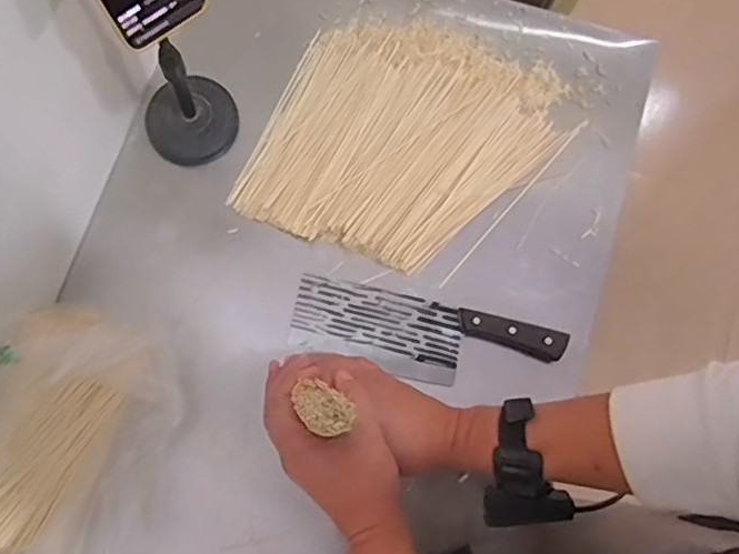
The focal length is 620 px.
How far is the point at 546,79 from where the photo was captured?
0.825m

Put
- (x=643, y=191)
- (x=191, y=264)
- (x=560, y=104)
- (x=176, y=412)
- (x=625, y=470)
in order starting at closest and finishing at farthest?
(x=625, y=470)
(x=176, y=412)
(x=191, y=264)
(x=560, y=104)
(x=643, y=191)

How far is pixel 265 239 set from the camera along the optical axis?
73.1cm

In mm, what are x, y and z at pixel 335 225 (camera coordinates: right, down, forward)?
(-43, -59, 732)

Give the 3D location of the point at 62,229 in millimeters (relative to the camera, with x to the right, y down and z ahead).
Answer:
(-341, -53, 657)

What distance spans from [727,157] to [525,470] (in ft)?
5.285

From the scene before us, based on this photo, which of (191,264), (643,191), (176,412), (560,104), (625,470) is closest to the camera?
(625,470)

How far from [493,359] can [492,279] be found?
0.096m

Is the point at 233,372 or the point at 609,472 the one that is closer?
the point at 609,472

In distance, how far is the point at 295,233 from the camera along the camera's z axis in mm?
730

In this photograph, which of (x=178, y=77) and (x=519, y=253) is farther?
(x=519, y=253)

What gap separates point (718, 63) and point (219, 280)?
1755 millimetres

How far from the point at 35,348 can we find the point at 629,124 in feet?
2.456

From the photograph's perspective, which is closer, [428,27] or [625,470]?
[625,470]

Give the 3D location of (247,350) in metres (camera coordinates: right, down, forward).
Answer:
(-0.139, 0.083, 0.686)

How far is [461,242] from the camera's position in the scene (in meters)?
0.750

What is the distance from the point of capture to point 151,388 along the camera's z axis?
59.7 cm

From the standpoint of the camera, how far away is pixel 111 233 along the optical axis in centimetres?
70.7

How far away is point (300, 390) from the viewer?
458 millimetres

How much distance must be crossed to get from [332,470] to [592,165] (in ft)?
1.752

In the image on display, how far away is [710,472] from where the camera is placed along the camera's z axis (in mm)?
423

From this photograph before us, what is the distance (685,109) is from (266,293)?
156.7 cm

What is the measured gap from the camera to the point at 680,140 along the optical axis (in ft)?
5.957
